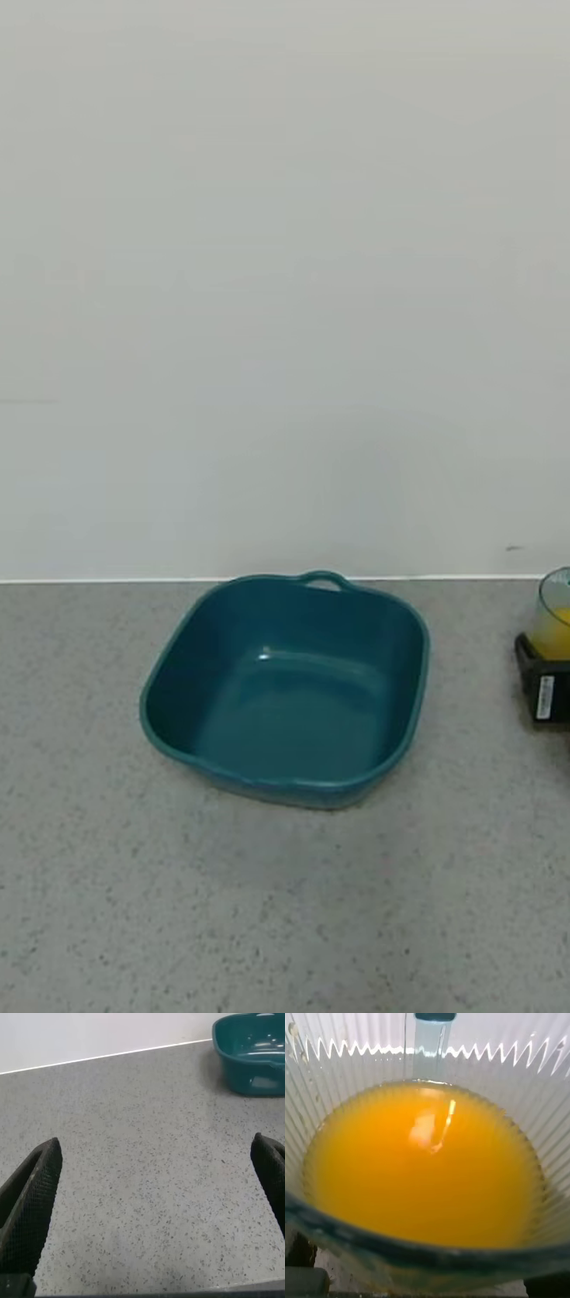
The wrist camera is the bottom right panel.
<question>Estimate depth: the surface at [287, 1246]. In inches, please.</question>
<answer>Around 2.7in.</answer>
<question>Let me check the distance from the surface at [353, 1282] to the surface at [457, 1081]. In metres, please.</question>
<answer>Roughly 0.127m.</answer>
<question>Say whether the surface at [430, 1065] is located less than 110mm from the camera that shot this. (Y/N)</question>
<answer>N</answer>
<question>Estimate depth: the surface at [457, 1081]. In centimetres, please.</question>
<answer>Estimated at 16.3cm.</answer>
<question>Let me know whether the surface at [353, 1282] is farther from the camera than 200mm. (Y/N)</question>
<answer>N</answer>
